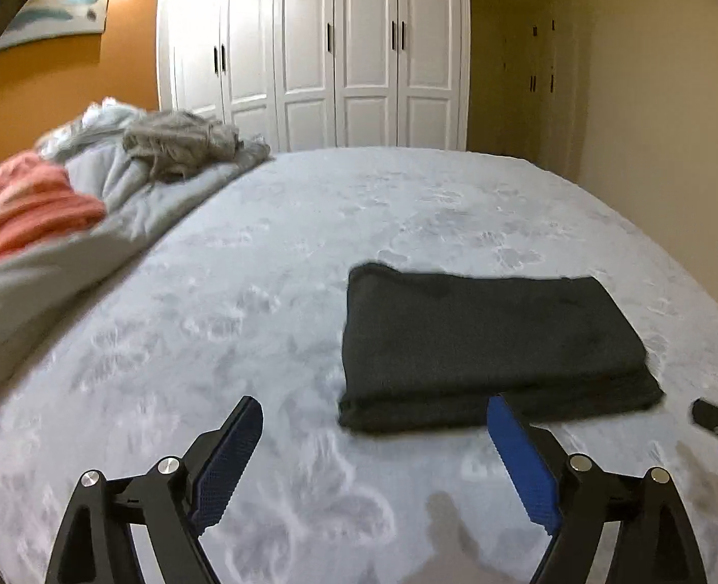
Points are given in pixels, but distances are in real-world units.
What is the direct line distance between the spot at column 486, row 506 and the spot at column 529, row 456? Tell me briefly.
approx 144 millimeters
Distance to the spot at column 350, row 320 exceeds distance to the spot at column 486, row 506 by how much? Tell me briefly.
141 millimeters, approximately.
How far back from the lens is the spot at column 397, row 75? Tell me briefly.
Somewhere near 1724 millimeters.
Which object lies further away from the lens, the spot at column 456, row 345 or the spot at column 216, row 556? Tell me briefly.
The spot at column 456, row 345 is farther.
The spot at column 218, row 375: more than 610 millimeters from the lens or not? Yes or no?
No.
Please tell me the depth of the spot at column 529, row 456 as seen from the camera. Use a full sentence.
The camera is 71 millimeters from the spot at column 529, row 456.
